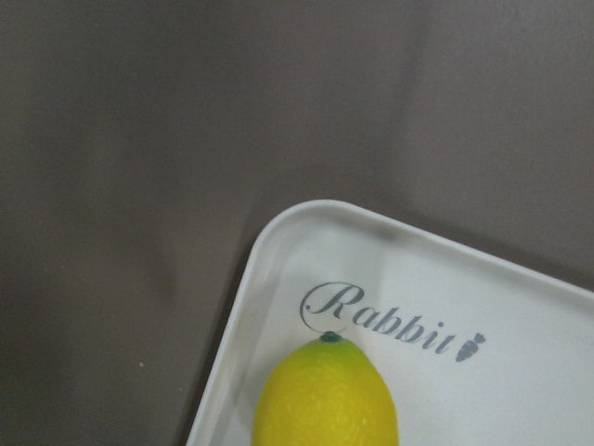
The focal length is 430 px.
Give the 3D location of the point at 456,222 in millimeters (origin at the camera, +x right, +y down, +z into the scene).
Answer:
(74, -1, 202)

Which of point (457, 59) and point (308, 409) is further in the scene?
point (457, 59)

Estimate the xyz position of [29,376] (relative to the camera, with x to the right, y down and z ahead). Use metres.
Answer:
(-0.135, 0.076, 0.216)

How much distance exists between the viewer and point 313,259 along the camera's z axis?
204 mm

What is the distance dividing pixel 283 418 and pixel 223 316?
2.75 inches

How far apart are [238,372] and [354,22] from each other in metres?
0.171

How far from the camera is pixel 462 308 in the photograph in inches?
8.08

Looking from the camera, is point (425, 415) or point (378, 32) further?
point (425, 415)

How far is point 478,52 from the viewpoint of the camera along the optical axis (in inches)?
7.53

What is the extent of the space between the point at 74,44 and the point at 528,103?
207 millimetres

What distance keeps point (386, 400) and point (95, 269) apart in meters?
0.146

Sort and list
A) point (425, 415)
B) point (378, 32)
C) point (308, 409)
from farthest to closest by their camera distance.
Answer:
point (425, 415)
point (378, 32)
point (308, 409)

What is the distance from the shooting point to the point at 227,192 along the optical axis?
20.2cm

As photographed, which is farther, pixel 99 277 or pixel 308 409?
pixel 99 277

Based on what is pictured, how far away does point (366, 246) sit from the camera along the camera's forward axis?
203 mm

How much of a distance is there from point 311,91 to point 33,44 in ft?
0.419

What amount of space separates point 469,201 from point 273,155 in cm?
9.3

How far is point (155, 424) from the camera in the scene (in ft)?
0.715

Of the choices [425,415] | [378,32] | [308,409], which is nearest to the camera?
[308,409]

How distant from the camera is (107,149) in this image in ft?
0.658

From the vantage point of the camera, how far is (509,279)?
0.658 ft

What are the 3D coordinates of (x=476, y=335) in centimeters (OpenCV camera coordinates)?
(8.6, 5.3, 20.7)

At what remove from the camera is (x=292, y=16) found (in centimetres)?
19.1
